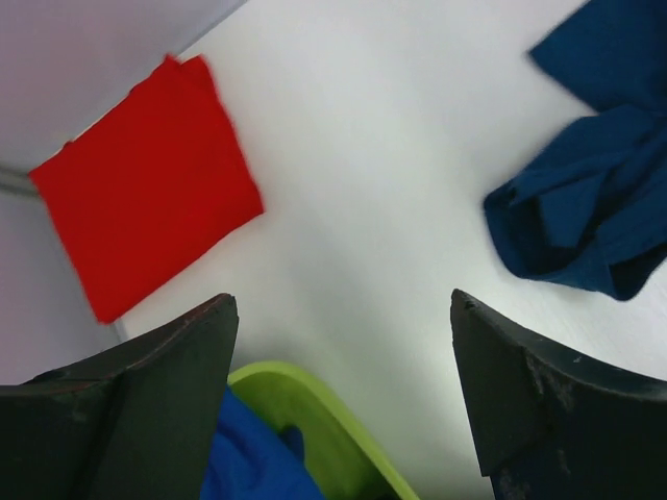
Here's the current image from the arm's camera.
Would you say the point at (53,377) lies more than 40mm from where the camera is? yep
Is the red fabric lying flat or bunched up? It is lying mostly flat on the white surface.
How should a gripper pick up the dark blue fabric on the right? Pinch a raised fold of it between the fingers and lift gently, since it is soft and crumpled.
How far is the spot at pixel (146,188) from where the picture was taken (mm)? 441
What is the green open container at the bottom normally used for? It is normally used for holding or carrying things, such as the blue fabric inside it.
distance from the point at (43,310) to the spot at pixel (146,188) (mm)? 197
